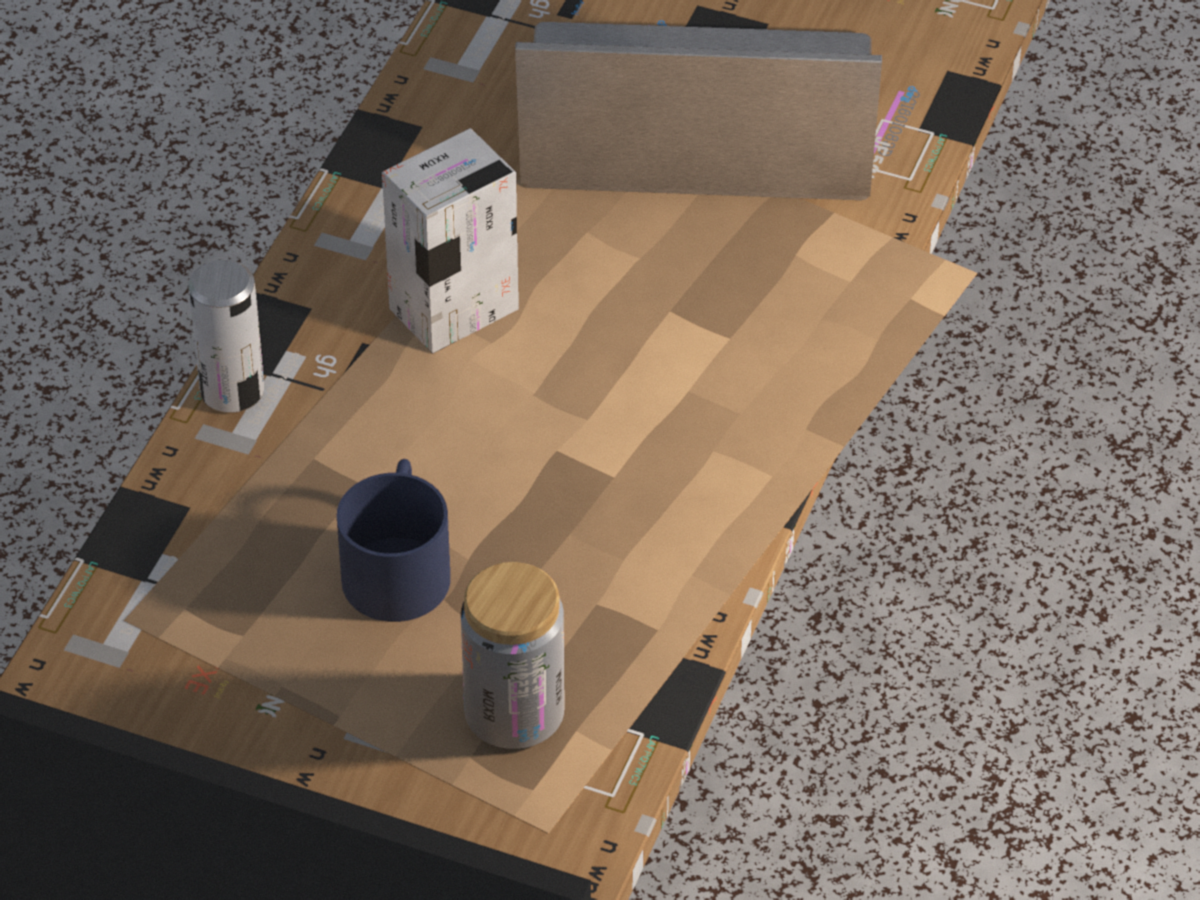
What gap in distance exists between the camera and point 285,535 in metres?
3.13

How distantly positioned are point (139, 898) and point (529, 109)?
0.77 meters

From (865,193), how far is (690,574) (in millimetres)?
449

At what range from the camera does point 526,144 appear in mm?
3339

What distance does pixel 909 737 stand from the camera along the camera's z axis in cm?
395.2

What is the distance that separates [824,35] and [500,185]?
1.527 ft

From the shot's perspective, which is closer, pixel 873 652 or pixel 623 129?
pixel 623 129

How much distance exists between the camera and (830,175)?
3.35 meters

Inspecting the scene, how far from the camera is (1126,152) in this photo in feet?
14.83

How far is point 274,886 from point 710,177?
82.1 cm

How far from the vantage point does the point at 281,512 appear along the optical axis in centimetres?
314.5

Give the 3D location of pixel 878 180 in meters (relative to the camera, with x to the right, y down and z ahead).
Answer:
(0.243, -0.235, 3.403)

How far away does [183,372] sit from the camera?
428.7 centimetres

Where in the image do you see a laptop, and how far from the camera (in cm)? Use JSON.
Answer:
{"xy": [697, 110], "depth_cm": 328.7}

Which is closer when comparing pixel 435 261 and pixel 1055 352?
pixel 435 261

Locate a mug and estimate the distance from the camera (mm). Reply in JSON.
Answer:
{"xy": [394, 545], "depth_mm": 3117}

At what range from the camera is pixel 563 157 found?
10.997 feet

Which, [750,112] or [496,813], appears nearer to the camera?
[496,813]

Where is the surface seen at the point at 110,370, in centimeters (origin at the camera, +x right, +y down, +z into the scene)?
(-53.9, -8.8, 428.9)
